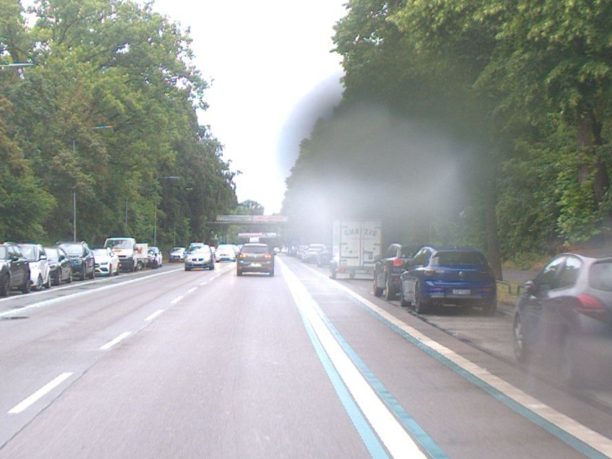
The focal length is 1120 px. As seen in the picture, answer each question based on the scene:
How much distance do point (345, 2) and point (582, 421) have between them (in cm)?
2560

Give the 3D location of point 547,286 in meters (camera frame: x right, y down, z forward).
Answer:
(3.07, 0.68, 14.31)

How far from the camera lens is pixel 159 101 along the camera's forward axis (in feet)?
253

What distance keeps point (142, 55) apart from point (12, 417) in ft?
220

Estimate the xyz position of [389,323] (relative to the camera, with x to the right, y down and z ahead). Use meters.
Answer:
(1.55, 1.66, 20.76)

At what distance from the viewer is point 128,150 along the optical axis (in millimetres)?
72565

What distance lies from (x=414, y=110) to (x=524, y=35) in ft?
57.6

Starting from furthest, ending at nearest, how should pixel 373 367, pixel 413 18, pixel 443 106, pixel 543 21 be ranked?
pixel 443 106 → pixel 413 18 → pixel 543 21 → pixel 373 367

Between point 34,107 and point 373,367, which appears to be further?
point 34,107

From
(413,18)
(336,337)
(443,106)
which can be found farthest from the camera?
(443,106)

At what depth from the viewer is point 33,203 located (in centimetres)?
5017

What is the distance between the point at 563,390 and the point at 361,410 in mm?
2764

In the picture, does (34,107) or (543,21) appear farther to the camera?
(34,107)

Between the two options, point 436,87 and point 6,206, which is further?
point 6,206

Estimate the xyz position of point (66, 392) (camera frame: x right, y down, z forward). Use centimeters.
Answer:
(-242, 157, 1127)

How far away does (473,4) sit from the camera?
24333 millimetres

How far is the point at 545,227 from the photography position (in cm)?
4794

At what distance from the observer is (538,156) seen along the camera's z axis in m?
51.1

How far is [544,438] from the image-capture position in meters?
8.73

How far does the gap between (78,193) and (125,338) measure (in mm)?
46830

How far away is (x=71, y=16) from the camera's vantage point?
2809 inches

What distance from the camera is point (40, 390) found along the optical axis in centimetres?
1118

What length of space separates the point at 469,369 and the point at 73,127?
172 ft
